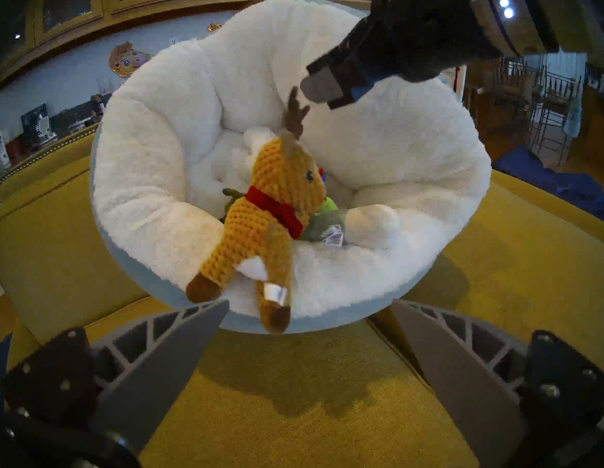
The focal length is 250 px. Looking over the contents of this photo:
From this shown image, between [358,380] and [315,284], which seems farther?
[358,380]

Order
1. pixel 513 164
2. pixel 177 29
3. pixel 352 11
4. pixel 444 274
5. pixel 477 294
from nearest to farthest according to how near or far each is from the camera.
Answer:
1. pixel 352 11
2. pixel 477 294
3. pixel 444 274
4. pixel 177 29
5. pixel 513 164

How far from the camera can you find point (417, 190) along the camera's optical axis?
344mm

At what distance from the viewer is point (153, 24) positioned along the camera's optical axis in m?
1.274

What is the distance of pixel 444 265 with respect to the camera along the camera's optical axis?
0.395 meters

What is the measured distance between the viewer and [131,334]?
7.4cm

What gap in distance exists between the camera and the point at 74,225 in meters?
0.396

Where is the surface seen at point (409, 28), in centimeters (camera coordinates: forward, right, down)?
(13.3, 6.6, -12.8)

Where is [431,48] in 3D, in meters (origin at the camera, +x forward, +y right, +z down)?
(0.134, 0.080, -0.115)

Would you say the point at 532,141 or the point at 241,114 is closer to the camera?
the point at 241,114

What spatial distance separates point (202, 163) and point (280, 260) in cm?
29.6

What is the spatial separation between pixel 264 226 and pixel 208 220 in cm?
9.4

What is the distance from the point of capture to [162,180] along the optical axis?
0.872 ft

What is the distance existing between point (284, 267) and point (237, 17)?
0.341 meters

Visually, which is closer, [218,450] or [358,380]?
[218,450]

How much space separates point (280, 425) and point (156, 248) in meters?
0.221

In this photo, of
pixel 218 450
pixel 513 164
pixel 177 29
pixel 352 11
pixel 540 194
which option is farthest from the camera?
pixel 513 164

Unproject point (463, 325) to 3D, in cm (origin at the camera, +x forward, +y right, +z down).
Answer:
(7.4, 5.2, 3.0)

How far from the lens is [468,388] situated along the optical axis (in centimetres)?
6.1

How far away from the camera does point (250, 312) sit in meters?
0.218

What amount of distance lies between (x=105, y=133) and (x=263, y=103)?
0.231 m

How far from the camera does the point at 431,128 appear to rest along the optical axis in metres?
0.295

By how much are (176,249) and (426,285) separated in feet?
1.145
